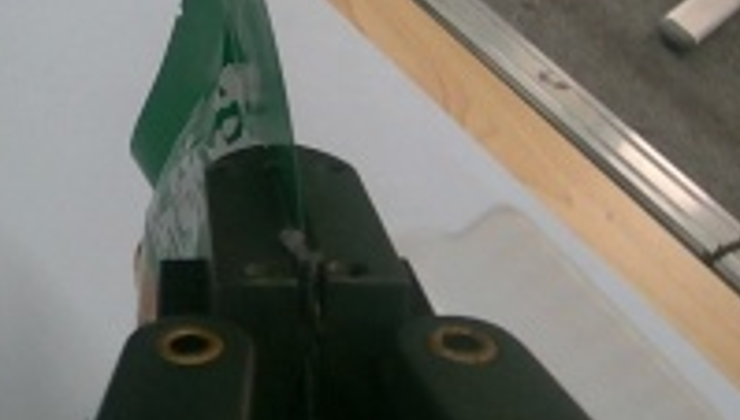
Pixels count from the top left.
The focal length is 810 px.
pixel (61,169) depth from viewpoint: 38.2 centimetres
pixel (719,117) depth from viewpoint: 142.1 centimetres
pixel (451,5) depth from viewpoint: 136.2 centimetres
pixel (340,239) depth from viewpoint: 9.2 centimetres
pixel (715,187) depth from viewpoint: 135.4 centimetres
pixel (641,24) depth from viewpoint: 146.8 centimetres
